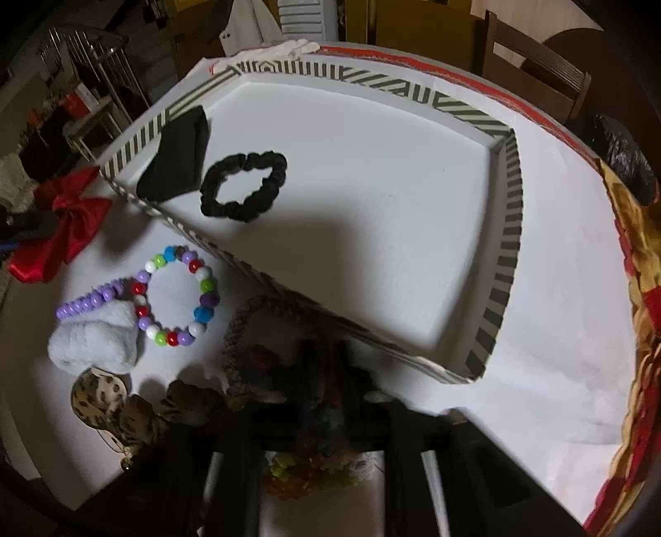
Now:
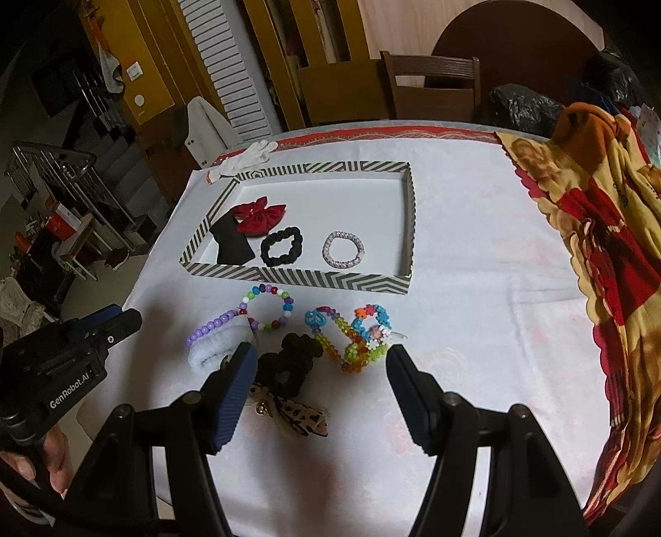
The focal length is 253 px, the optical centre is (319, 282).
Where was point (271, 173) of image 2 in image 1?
[287, 69]
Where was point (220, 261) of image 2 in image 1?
[139, 187]
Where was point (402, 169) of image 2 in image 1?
[498, 134]
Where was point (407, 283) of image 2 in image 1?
[458, 383]
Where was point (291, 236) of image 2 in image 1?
[268, 170]
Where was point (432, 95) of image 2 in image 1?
[527, 81]
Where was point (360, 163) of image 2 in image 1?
[436, 95]
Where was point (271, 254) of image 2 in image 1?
[219, 193]
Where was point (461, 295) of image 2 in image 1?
[519, 410]
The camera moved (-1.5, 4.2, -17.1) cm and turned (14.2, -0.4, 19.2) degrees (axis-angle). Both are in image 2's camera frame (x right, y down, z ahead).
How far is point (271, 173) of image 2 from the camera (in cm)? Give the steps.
Same point in image 1: (287, 69)
Lens distortion: too large to triangulate
Depth ≈ 43.8 cm
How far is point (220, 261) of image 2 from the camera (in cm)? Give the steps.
Same point in image 1: (139, 187)
Lens distortion: too large to triangulate
Depth ≈ 33.5 cm
